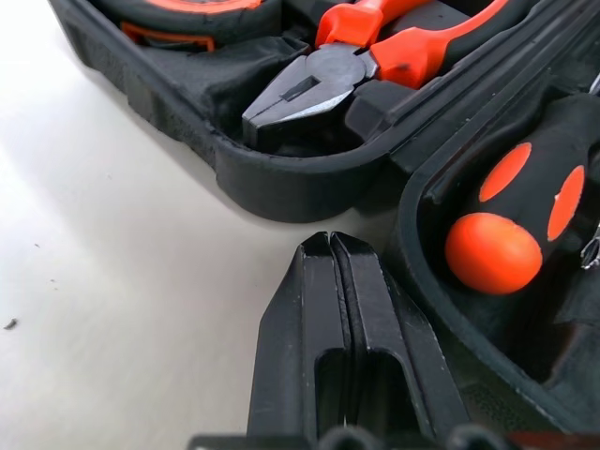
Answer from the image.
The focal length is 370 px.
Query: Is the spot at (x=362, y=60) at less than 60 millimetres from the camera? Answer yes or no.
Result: no
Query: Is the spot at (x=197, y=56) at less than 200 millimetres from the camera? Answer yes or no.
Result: yes
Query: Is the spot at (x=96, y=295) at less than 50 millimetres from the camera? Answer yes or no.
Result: no
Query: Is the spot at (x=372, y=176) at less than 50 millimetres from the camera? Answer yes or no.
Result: no
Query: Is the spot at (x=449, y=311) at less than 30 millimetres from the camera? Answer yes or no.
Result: no
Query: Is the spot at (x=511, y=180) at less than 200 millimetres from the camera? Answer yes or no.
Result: yes
